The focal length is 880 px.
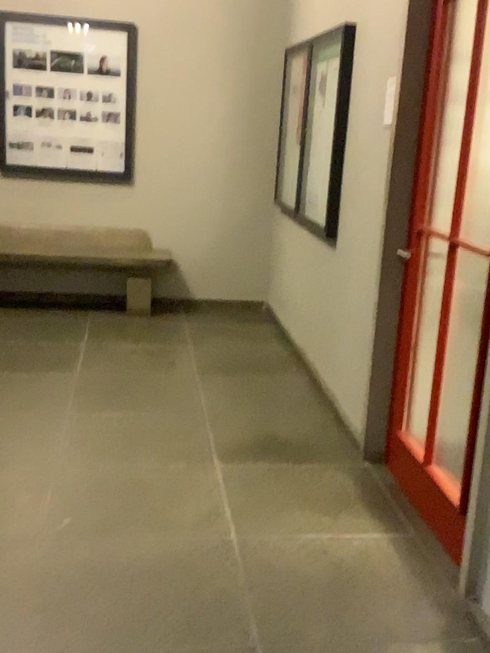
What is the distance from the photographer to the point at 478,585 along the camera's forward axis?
2.75 m

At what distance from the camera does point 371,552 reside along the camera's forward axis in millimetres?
3147

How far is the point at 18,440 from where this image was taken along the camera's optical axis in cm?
400

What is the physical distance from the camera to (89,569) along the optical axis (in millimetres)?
2920

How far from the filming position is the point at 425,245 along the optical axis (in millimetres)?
3579

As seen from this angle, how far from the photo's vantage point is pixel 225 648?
2532 millimetres

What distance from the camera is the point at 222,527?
10.8ft

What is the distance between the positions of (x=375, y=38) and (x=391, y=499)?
2187mm

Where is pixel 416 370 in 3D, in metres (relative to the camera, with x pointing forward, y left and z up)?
(3.65, -0.72, -0.18)

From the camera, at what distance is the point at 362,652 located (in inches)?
99.7

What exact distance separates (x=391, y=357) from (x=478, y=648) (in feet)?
5.12

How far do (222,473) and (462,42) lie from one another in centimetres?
200

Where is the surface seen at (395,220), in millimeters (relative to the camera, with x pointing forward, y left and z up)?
(3786, -654, 457)

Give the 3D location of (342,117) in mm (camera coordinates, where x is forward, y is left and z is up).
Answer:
(4757, -526, 1134)

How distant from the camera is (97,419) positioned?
4320mm
